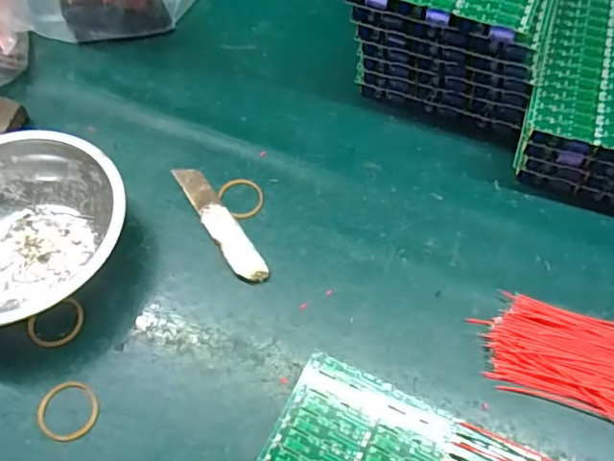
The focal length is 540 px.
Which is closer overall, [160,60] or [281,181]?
[281,181]

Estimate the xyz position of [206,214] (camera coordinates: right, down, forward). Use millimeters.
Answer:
(-66, -10, 356)

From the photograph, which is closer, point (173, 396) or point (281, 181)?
point (173, 396)

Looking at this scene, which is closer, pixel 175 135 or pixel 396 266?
pixel 396 266

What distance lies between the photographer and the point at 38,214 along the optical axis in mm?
356

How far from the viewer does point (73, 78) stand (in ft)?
1.404

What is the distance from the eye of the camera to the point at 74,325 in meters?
0.319

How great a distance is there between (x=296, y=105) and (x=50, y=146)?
0.568 ft

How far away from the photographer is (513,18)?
32.7cm

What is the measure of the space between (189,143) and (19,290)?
14.5 centimetres

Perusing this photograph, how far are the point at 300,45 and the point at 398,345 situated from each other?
0.256 metres

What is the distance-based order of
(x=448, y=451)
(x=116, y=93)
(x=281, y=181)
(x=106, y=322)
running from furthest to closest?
1. (x=116, y=93)
2. (x=281, y=181)
3. (x=106, y=322)
4. (x=448, y=451)

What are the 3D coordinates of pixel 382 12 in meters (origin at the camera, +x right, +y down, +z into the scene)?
(0.049, -0.141, 0.353)

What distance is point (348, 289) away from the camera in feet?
1.095

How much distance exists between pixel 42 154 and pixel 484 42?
289 mm

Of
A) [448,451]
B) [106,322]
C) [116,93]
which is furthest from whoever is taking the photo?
[116,93]

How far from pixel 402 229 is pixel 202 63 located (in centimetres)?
20.9

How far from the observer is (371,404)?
28.7 centimetres

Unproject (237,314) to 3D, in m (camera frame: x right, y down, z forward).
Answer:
(-0.042, 0.050, 0.326)

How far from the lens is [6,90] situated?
16.13 inches

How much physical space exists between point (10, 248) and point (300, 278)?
0.608ft

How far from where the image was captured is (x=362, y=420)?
282 mm

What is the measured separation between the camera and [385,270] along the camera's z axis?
1.121ft
